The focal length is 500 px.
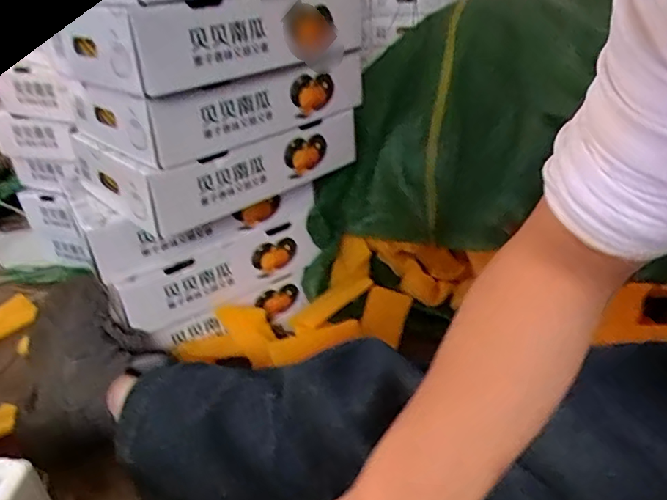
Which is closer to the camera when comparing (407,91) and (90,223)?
(90,223)

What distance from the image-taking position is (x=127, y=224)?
27.00 inches

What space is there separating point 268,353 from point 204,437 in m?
0.192

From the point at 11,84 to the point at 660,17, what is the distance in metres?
1.032

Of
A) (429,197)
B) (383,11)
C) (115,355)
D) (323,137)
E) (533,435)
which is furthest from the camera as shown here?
(383,11)

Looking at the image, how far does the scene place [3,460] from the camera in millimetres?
465

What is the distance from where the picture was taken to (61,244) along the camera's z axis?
1.070m

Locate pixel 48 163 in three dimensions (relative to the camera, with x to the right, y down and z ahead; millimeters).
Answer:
(-579, -175, 1021)

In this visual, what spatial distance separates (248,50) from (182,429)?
437 mm

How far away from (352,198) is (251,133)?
25.3cm

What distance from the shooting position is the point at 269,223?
2.614 feet

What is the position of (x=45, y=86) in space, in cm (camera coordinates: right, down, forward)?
(-52.2, -29.6, 90.9)

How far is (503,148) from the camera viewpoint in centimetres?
76.4

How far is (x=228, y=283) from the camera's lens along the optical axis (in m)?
0.773

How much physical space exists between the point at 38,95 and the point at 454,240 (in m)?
0.783

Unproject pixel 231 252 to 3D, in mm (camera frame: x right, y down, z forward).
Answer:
(-154, 4, 758)

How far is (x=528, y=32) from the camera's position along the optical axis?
773mm

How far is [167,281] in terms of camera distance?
28.72 inches

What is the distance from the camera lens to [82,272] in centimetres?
108.5

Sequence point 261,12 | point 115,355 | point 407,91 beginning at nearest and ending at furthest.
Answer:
point 261,12 < point 115,355 < point 407,91

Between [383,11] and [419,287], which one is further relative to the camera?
[383,11]

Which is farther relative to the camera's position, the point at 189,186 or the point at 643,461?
the point at 189,186

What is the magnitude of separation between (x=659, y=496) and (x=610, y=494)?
2.6 centimetres
